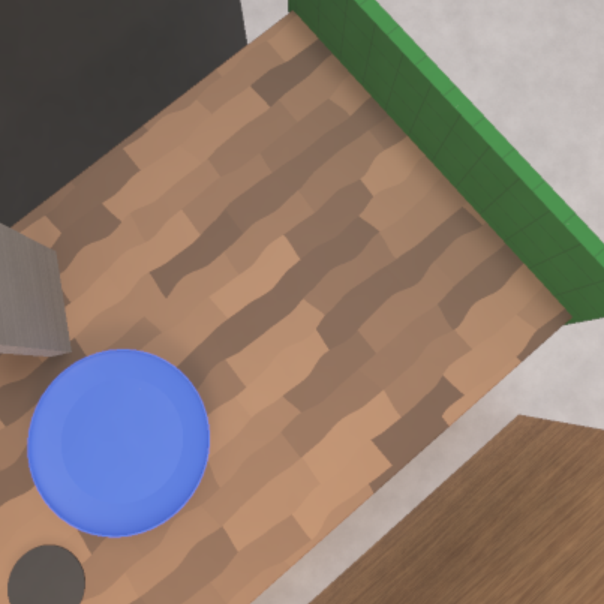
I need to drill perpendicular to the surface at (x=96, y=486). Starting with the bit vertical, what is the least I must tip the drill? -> 0 degrees
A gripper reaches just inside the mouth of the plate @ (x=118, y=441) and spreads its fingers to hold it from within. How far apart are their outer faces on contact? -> 23cm
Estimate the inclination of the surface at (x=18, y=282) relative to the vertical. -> 0 degrees
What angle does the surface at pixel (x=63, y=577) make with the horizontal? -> 0 degrees
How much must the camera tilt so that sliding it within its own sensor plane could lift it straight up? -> 83 degrees
